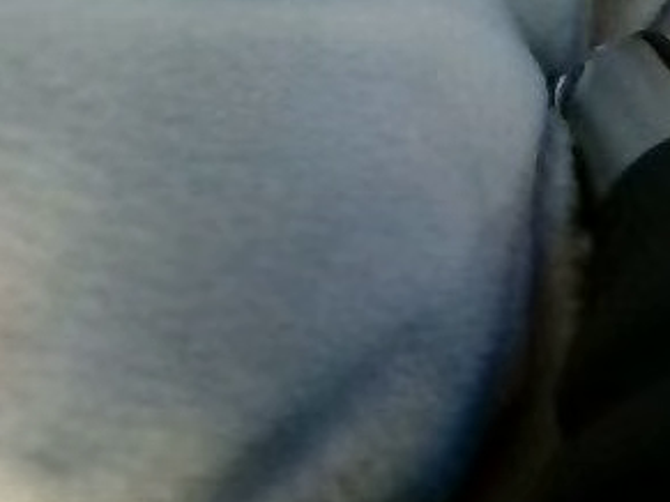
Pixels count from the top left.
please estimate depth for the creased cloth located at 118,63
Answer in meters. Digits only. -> 0.058
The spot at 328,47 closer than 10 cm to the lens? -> Yes
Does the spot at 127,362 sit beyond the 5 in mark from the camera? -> No
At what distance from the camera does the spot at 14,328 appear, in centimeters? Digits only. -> 5.8
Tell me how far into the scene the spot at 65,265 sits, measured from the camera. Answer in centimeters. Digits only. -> 5.7
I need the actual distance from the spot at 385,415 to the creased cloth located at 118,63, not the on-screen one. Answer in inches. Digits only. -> 1.4
